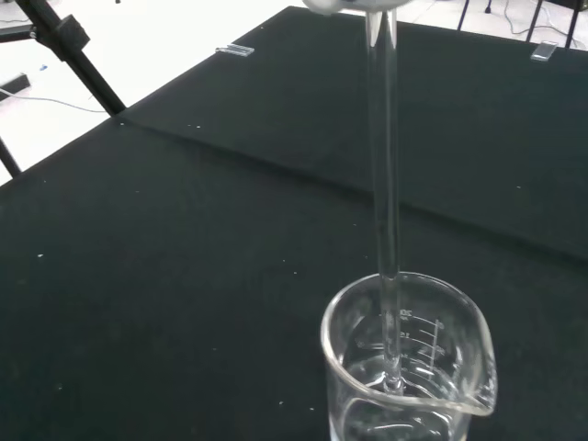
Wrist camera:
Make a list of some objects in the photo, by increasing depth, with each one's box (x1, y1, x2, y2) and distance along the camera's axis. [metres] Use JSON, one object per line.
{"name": "clear glass beaker", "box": [321, 272, 497, 441], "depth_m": 0.266}
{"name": "black metal stand", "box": [16, 0, 126, 116], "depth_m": 0.552}
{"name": "black metal stand", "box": [0, 139, 21, 177], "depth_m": 0.991}

